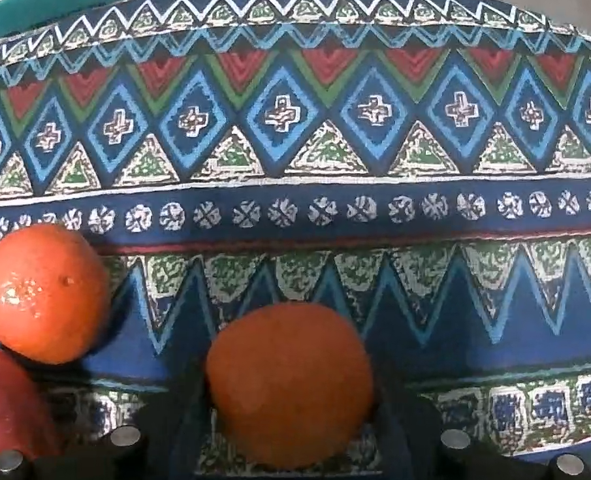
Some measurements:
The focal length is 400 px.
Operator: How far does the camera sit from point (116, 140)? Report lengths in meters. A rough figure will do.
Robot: around 0.15 m
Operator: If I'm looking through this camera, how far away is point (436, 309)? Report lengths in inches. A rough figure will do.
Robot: around 5 in
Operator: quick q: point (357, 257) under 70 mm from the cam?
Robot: no
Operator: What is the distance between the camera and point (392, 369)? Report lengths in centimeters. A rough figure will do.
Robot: around 10 cm
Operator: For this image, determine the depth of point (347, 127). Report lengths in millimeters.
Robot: around 152 mm
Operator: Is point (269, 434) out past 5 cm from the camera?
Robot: yes
